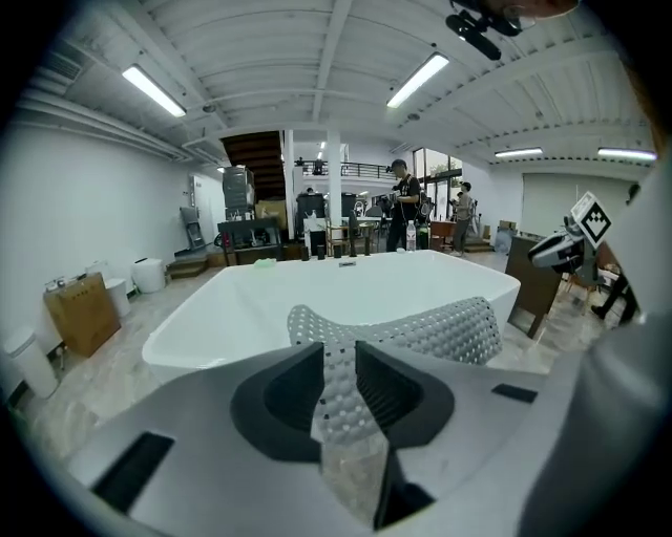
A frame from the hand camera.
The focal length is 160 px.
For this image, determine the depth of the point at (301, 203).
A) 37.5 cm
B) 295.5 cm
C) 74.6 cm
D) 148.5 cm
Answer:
B
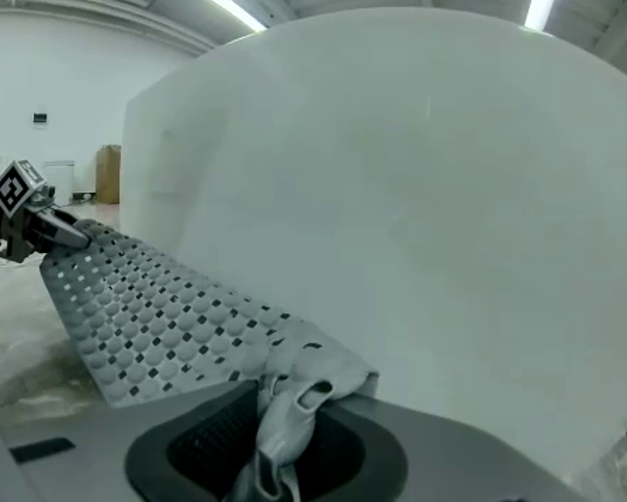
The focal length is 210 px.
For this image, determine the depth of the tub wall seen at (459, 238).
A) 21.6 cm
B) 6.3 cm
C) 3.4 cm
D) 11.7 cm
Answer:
A
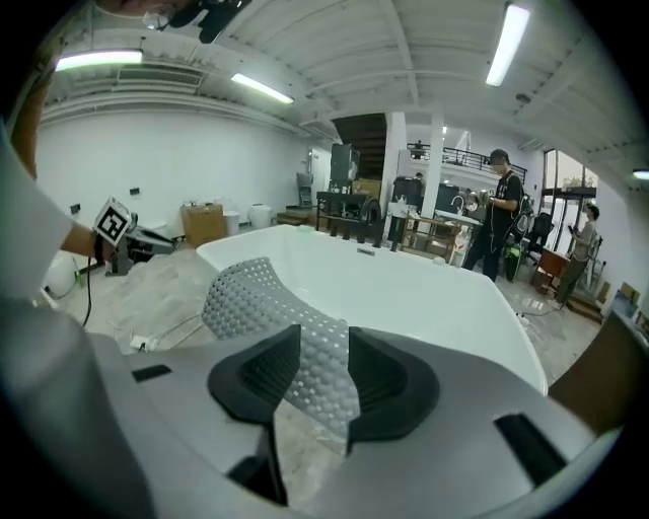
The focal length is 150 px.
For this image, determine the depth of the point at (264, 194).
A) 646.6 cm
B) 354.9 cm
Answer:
B
